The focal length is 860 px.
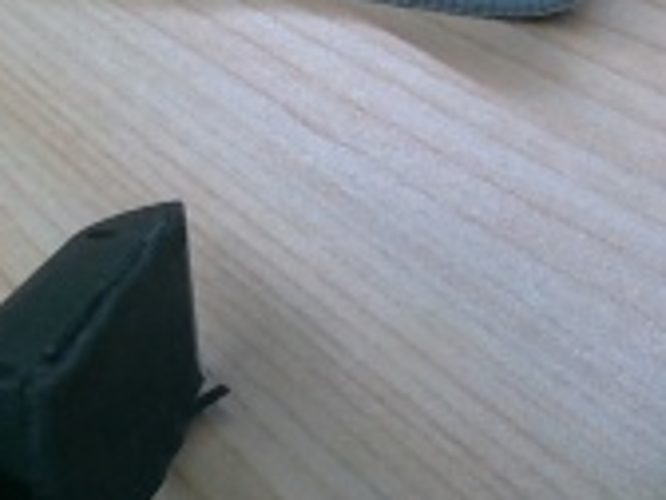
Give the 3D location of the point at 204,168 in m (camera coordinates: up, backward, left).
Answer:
(0.011, -0.122, 0.017)

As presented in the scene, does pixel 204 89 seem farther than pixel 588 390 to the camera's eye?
Yes

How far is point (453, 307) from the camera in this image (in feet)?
0.360

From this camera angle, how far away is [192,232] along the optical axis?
0.118m

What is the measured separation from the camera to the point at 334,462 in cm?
10.3

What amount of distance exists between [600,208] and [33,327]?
74mm

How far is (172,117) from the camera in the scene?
0.127m

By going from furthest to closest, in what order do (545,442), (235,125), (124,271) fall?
(235,125) > (545,442) > (124,271)

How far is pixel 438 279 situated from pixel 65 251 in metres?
0.048

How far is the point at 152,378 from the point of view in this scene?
81 mm

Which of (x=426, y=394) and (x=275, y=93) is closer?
(x=426, y=394)

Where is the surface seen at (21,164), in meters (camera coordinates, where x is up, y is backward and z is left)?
(0.012, -0.125, 0.043)

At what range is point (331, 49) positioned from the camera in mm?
129

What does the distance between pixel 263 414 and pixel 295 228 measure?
0.99 inches

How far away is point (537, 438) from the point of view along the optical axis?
0.102 meters

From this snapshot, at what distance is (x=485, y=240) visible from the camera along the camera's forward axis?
0.371 feet

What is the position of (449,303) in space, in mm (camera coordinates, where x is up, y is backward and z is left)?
(-7, -110, -15)

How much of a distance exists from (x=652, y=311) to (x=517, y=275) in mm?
18

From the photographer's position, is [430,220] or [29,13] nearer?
[430,220]

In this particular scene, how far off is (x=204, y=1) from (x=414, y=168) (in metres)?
0.045

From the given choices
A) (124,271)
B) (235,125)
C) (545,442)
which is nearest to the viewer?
(124,271)

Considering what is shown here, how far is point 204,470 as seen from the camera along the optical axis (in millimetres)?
104

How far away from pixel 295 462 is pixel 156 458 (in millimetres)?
25
